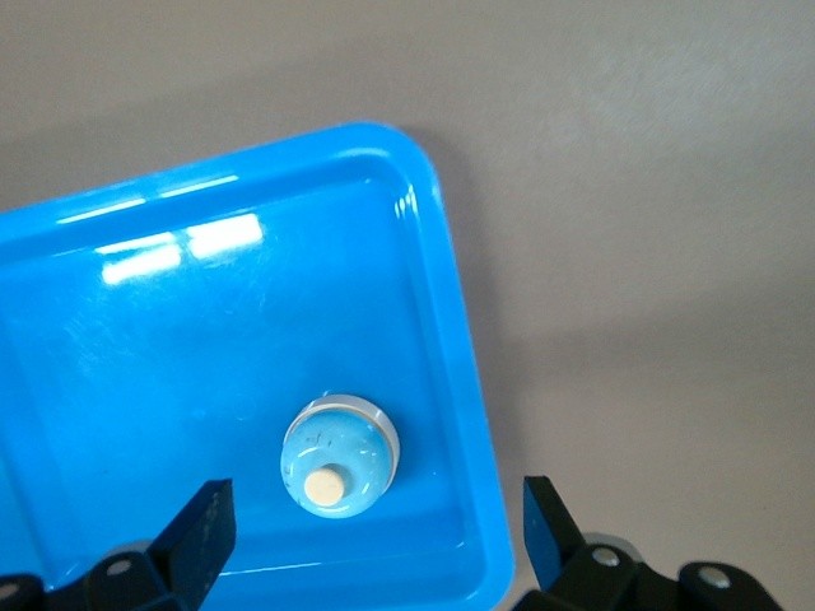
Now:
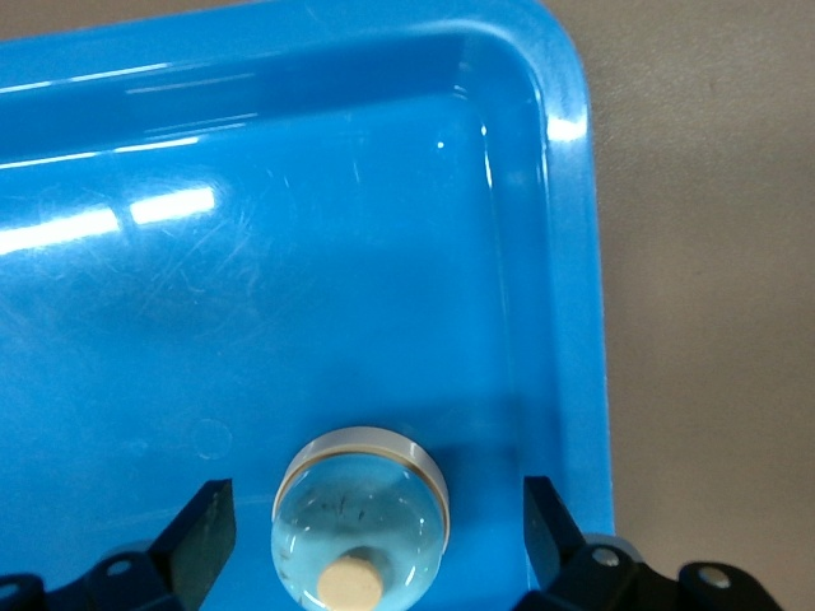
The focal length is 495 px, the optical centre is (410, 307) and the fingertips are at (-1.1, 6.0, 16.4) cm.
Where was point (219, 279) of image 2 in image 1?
[241, 304]
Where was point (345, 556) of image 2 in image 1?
[321, 468]
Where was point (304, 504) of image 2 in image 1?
[297, 439]
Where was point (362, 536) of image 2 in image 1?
[331, 457]
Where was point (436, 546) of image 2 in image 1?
[384, 469]
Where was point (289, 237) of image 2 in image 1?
[283, 273]
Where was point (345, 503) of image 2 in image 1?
[320, 436]
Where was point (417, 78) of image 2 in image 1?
[346, 173]
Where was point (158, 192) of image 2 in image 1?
[203, 253]
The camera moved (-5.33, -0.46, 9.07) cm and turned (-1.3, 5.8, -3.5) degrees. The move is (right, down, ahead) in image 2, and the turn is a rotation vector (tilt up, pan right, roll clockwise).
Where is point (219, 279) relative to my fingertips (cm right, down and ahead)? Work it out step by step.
In image 1: (241, 304)
Lens distortion: small
With the camera's turn undone = (241, 304) rotated by (1.3, -5.8, 3.5) degrees = (184, 280)
Shift in x = 184 - 219 = -35 px
Pixels from centre = 184 - 410 = -226 px
Depth = (focal length * move right - pixels from centre * move ahead) / shift = (495 * (-5.33) - (-226) * 9.07) / (-35) = (-2638.35 - (-2049.82)) / (-35) = -588.53 / (-35) = 16.8 cm
Right of the camera = (x - centre x) * depth / focal length = (219 - 410) * 16.8 / 495 = -6.5 cm
Down from the camera = (y - centre y) * depth / focal length = (279 - 307) * 16.8 / 495 = -1.0 cm
Offset = (right, down, depth) - fingertips = (-6.5, -1.0, 16.8) - (-1.1, 6.0, 16.4) = (-5.4, -7.0, 0.4) cm
Between the fingers? no
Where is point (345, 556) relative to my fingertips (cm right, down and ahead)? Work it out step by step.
In image 1: (321, 468)
Lens distortion: small
With the camera's turn undone = (321, 468) rotated by (1.3, -5.8, 3.5) degrees = (259, 452)
Shift in y = 452 - 556 = -104 px
Pixels from centre = 452 - 307 = 145 px
Depth = (focal length * move down - pixels from centre * move ahead) / shift = (495 * (-0.46) - 145 * 9.07) / (-104) = (-227.7 - 1315.15) / (-104) = -1542.85 / (-104) = 14.8 cm
Right of the camera = (x - centre x) * depth / focal length = (345 - 410) * 14.8 / 495 = -1.9 cm
Down from the camera = (y - centre y) * depth / focal length = (556 - 307) * 14.8 / 495 = 7.4 cm
Offset = (right, down, depth) - fingertips = (-1.9, 7.4, 14.8) - (-1.1, 6.0, 16.4) = (-0.8, 1.4, -1.6) cm
Between the fingers? maybe
